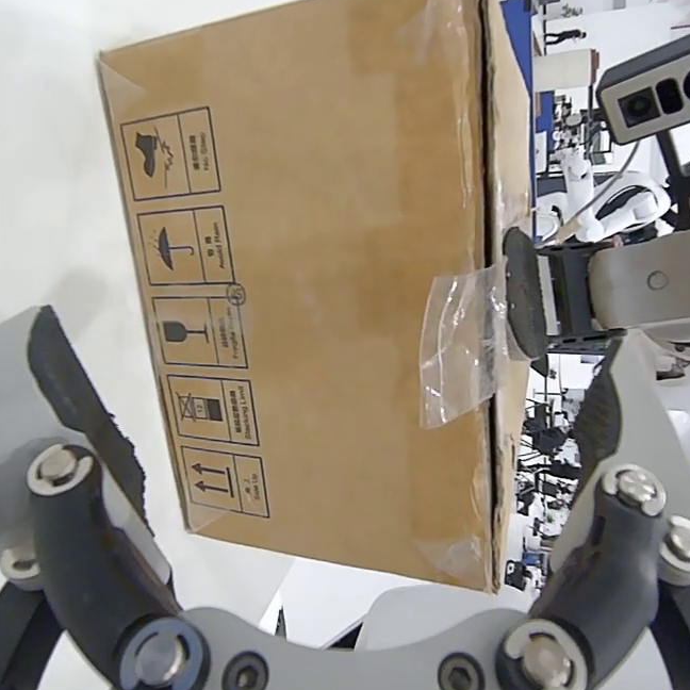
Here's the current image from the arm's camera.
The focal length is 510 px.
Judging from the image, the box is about 23.3 cm long.
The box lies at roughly 18.9 cm from the camera.
